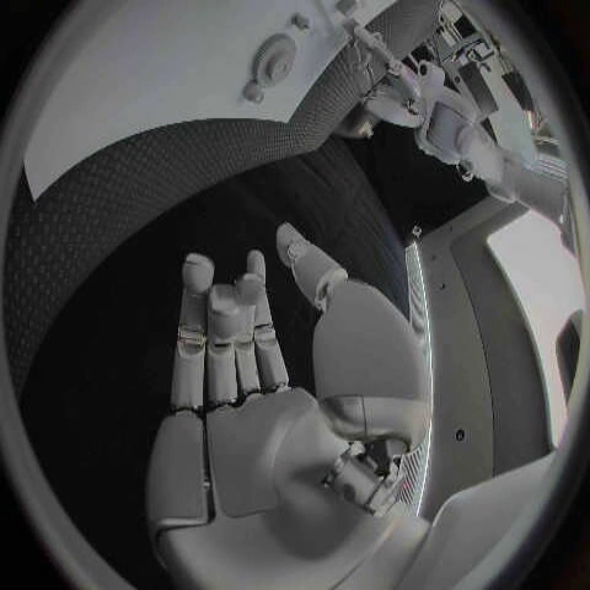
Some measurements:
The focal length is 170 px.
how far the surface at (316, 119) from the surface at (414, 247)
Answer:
266 centimeters.
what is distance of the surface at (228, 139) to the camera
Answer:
20 centimeters.
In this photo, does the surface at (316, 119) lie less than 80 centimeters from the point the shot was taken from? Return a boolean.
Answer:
True
